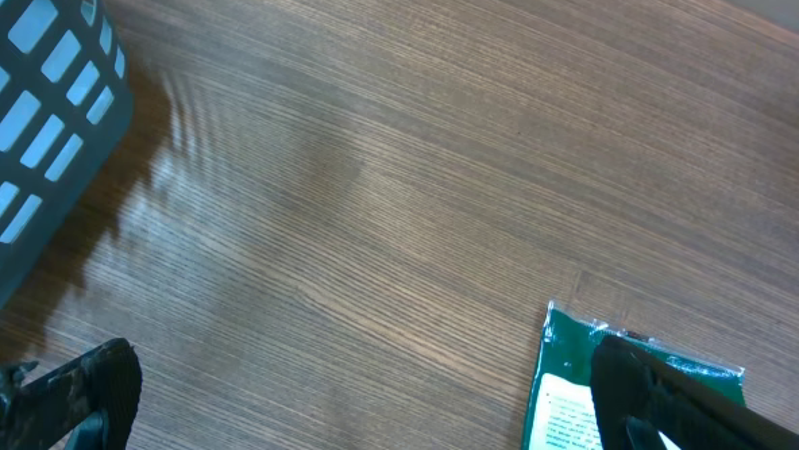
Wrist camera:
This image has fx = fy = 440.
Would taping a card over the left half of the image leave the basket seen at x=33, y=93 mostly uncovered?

no

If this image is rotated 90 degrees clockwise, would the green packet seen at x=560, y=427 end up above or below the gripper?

below

